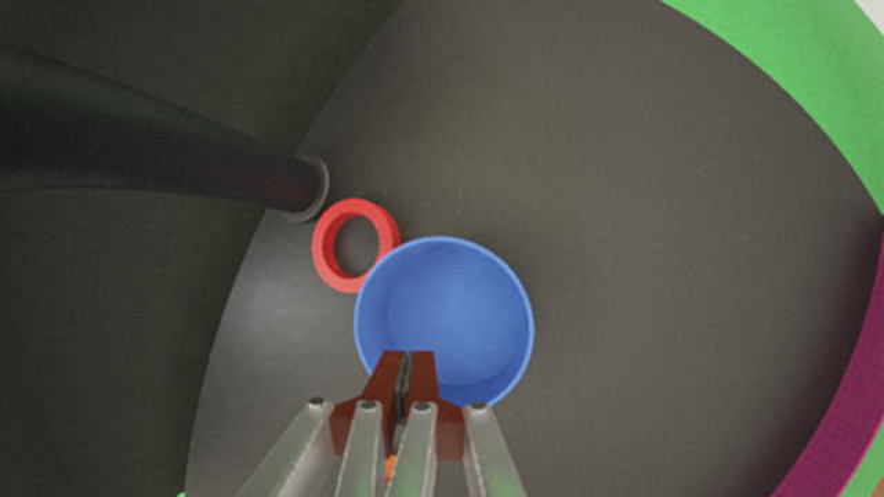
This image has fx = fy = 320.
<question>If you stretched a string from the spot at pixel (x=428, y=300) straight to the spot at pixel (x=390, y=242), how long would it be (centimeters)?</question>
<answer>7.4</answer>
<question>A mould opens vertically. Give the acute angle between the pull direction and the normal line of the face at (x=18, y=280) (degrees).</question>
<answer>90</answer>
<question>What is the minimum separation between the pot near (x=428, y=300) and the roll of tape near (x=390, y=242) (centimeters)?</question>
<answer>0.7</answer>
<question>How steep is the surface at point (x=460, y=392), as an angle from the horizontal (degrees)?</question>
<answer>86</answer>
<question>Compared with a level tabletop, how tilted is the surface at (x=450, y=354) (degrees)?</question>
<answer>0</answer>
